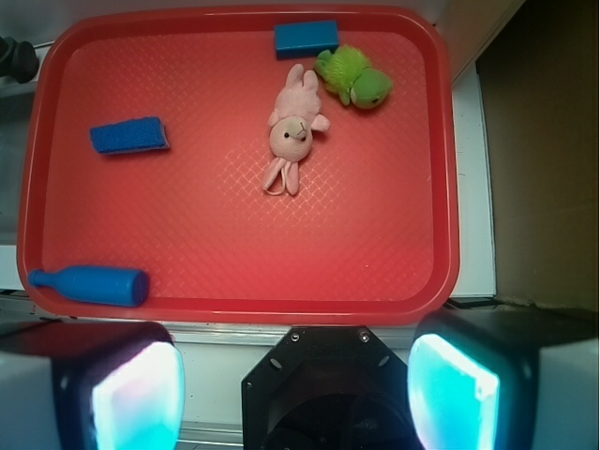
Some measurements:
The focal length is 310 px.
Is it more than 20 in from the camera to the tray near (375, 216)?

No

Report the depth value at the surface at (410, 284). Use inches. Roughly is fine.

11 in

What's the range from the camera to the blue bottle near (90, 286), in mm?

268 mm

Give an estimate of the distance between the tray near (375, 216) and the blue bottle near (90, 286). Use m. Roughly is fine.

0.27 m

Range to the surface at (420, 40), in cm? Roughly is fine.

29 cm

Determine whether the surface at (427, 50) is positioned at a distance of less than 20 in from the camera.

Yes

